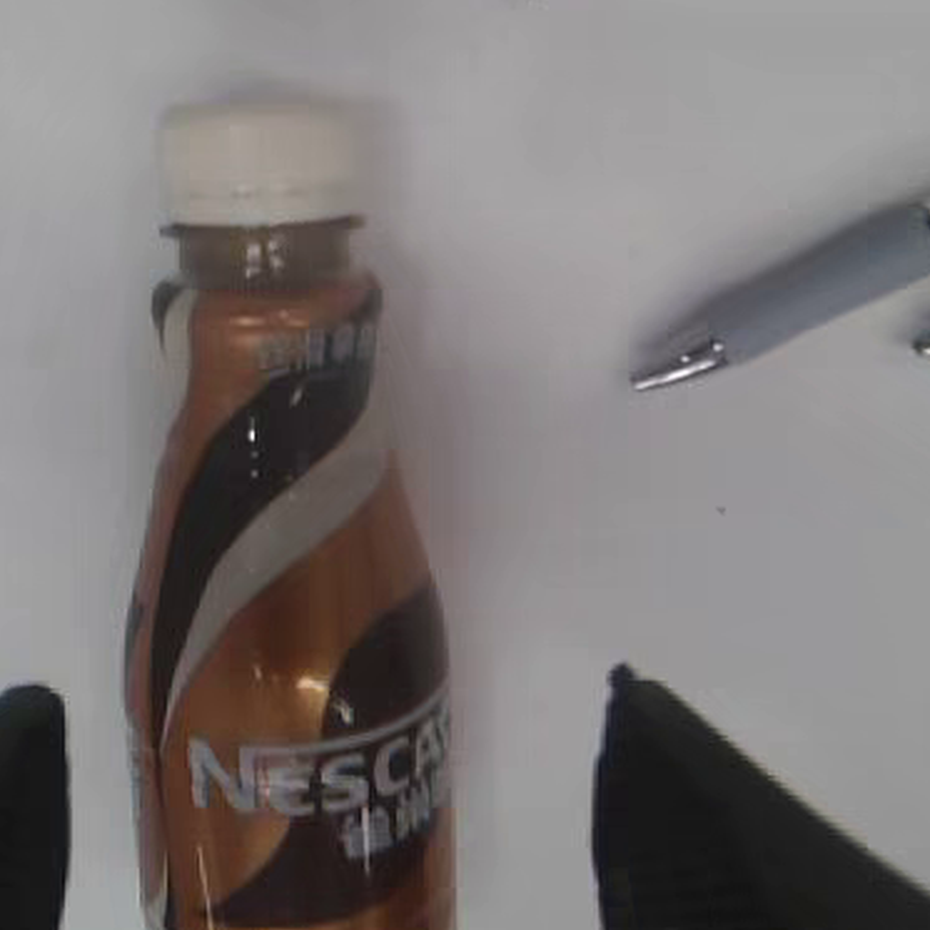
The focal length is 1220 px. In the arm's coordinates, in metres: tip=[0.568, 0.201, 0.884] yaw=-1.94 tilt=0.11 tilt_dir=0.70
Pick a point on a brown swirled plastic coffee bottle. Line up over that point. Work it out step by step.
Brown swirled plastic coffee bottle: at (285, 632)
Where the gripper would land: (376, 489)
Error right in the image ≈ -0.014 m
Error up in the image ≈ -0.020 m
Image right, in the arm's axes = (cos(yaw), sin(yaw)) = (cos(-1.94), sin(-1.94)) = (-0.361, -0.933)
Image up, in the arm's axes = (-sin(yaw), cos(yaw)) = (0.933, -0.361)
Move = error right * image right + error up * image up = -0.014 * (-0.361, -0.933) + (-0.020) * (0.933, -0.361) = (-0.014, 0.020) m
New position = tip + move = (0.568, 0.201) + (-0.014, 0.020) = (0.554, 0.221) m
Distance to move = sqrt((-0.014)^2 + 0.020^2) = 0.024 m
Already lined up (within 0.02 m)? 0.024 >= 0.02, so no
